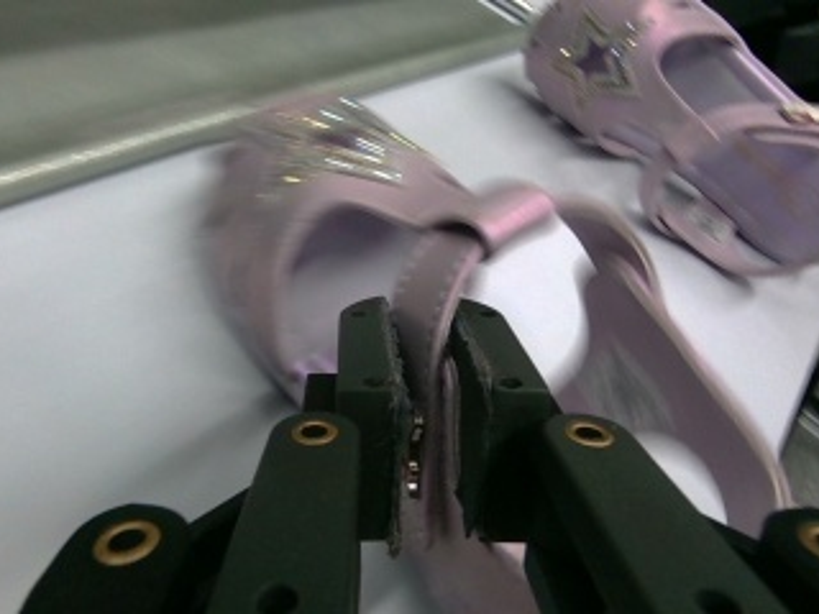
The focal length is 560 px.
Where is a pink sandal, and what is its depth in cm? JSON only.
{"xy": [646, 70], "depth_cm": 23.3}
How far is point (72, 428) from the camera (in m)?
0.129
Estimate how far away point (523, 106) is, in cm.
29.0
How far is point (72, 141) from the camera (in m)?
0.182
